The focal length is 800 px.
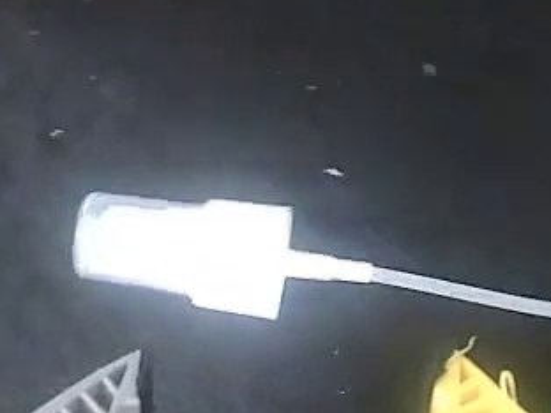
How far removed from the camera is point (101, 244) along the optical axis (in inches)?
6.55

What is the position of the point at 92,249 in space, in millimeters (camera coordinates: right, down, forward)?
(-39, 9, 167)

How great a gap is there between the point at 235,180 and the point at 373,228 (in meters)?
0.032

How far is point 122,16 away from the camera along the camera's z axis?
16.9cm

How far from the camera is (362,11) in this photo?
0.169 meters

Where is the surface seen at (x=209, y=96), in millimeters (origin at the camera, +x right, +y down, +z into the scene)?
(-14, -23, 171)

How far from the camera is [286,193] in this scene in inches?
6.87

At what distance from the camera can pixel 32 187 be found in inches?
6.83

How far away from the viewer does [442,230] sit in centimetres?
17.6

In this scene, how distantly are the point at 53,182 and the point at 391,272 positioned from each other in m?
0.076

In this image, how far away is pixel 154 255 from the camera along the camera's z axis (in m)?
0.163

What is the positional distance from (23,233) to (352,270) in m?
0.073

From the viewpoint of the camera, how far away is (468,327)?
0.588 feet

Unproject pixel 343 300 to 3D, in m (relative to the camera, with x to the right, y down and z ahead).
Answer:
(0.015, 0.021, 0.178)

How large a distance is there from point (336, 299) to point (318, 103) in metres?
0.043

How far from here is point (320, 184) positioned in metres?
0.174

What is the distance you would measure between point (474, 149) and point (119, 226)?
7.6 centimetres

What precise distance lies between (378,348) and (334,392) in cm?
1.4
